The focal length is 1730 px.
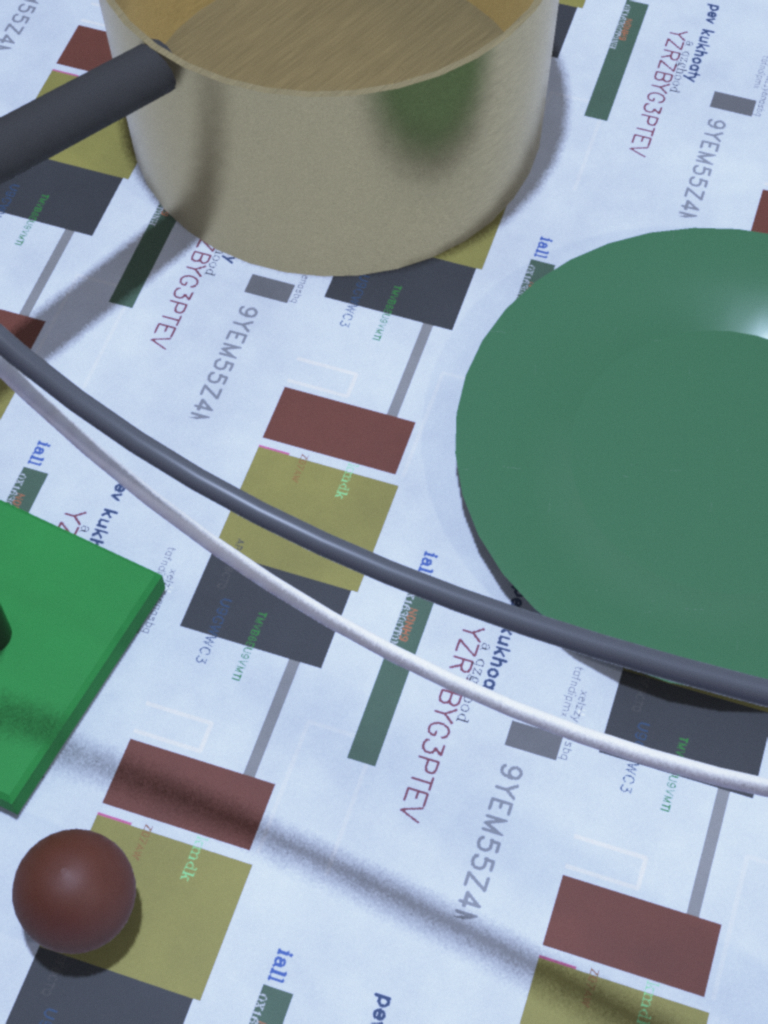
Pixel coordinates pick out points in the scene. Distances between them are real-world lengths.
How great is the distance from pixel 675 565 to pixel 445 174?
0.191 meters

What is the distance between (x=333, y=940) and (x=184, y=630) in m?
0.138

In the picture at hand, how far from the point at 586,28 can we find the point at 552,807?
40.2 cm

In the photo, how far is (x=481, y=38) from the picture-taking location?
83.7cm

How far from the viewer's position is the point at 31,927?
1.942ft

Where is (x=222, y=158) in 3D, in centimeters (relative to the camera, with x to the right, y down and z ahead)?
(-6.7, -14.6, 71.6)

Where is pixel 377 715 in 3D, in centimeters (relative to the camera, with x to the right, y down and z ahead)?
(-0.2, 7.8, 66.3)

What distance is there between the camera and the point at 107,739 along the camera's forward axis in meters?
0.659

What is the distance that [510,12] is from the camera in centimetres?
82.4

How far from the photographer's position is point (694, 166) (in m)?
0.800

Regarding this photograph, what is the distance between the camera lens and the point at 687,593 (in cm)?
68.2

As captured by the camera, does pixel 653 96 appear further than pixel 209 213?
Yes

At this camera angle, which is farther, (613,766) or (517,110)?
(517,110)

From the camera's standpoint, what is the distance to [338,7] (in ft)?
2.784

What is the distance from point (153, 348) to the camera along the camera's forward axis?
75.1 cm

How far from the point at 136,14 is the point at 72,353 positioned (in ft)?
0.554

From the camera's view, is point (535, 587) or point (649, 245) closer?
point (535, 587)
